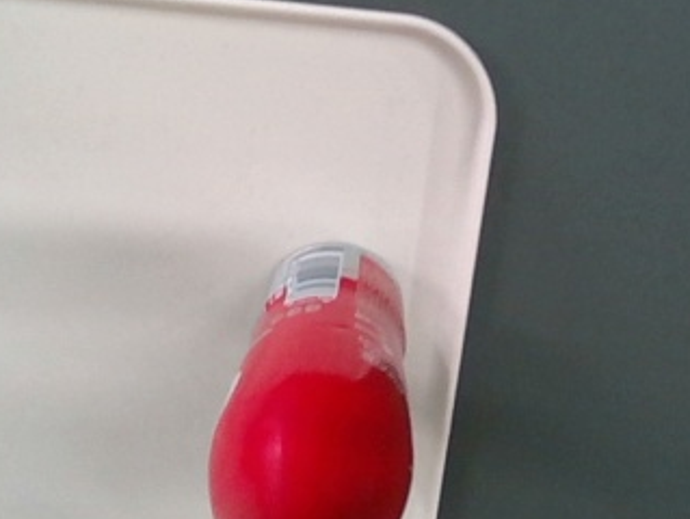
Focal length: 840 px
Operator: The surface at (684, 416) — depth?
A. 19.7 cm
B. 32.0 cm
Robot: B
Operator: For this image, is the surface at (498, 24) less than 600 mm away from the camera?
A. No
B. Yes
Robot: B
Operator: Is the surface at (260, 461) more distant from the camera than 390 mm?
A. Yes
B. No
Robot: B
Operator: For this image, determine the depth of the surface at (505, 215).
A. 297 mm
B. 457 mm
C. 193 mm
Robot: A
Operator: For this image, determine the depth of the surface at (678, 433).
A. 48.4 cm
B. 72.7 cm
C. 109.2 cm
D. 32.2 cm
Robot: D
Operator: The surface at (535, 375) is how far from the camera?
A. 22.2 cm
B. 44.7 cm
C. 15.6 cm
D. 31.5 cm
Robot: D
